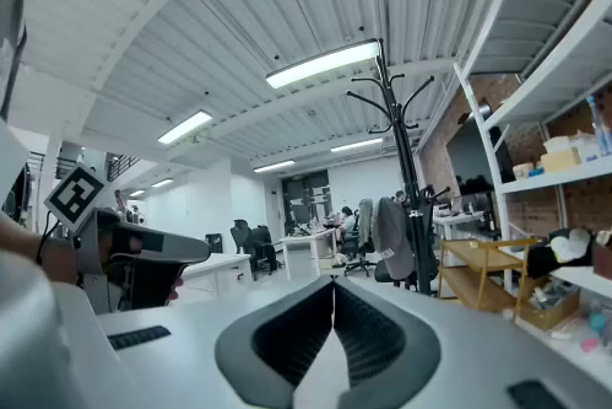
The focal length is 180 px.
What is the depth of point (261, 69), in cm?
199.0
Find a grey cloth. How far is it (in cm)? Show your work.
Location: (389, 225)
Opposite edges: (373, 242), (407, 235)
Apparent size = sqrt((407 - 373)**2 + (242 - 235)**2) = 35 px
True size ~ 11.9 cm
Depth = focal length * true size / apparent size = 180 * 11.9 / 35 = 61.2 cm
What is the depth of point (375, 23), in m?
1.33
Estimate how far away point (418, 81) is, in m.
2.52
